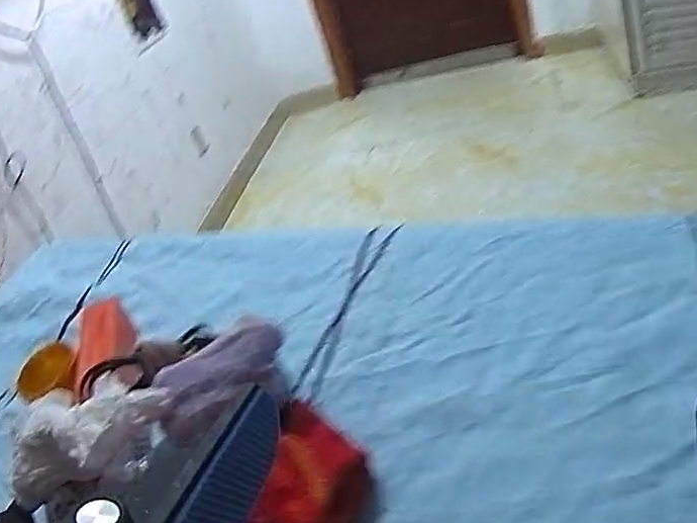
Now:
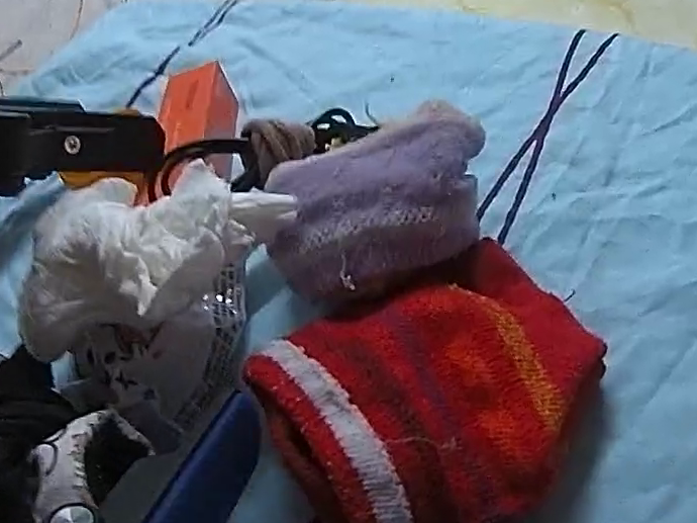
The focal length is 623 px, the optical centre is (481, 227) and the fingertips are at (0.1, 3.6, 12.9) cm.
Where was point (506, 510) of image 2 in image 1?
out of view
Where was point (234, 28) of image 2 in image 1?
[128, 267]
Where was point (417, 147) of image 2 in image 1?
[236, 347]
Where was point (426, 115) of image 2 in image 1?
[241, 325]
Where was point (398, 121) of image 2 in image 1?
[225, 332]
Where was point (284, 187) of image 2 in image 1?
[163, 384]
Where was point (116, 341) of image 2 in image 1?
[72, 492]
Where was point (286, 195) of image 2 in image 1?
[162, 389]
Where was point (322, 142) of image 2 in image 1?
[185, 351]
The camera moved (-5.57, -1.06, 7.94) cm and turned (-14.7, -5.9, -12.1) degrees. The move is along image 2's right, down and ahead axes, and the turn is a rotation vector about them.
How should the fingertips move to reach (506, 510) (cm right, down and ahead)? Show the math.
In image 1: out of view, so can't triangulate
Estimated depth ~ 11.1 cm
Right of the camera ~ 0.5 cm
Down from the camera ~ 5.4 cm
Offset = (right, down, depth) - fingertips = (0.5, 5.4, 11.1) - (0.1, 3.6, 12.9) = (0.4, 1.8, -1.8) cm
Between the fingers? maybe
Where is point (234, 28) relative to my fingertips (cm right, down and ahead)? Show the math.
In image 1: (128, 267)
Lens distortion: too large to triangulate
Estimated depth ~ 29.4 cm
Right of the camera ~ -12.8 cm
Down from the camera ~ -10.3 cm
Offset = (right, down, depth) - fingertips = (-12.8, -10.3, 29.4) - (0.1, 3.6, 12.9) = (-12.9, -13.9, 16.5) cm
Between the fingers? no
